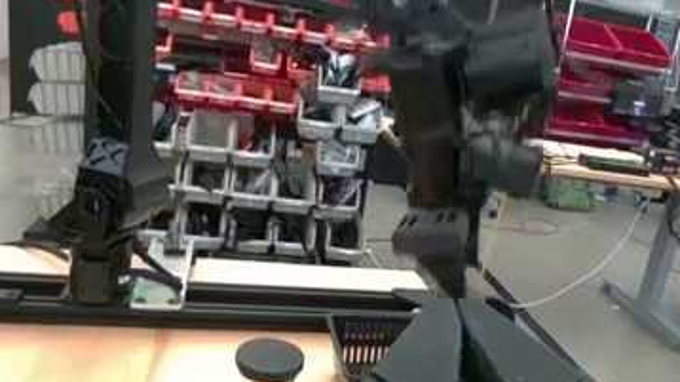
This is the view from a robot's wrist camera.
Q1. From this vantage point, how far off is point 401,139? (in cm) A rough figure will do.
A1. It's 51 cm away.

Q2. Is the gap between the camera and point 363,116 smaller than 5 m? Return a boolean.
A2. True

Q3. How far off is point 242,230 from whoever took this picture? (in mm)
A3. It's roughly 2368 mm from the lens.

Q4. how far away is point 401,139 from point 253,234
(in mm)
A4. They're about 1919 mm apart.

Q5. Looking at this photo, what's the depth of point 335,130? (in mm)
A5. About 2203 mm from the camera.

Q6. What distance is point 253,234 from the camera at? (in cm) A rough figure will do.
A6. 238 cm from the camera.

